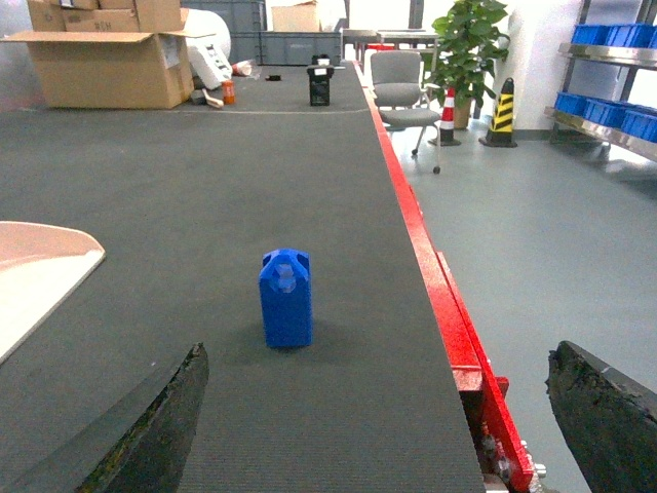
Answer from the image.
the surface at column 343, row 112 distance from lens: 1440 mm
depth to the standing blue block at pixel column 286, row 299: 379 mm
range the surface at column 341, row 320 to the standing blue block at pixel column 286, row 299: 89 mm
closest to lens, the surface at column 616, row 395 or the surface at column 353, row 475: the surface at column 616, row 395
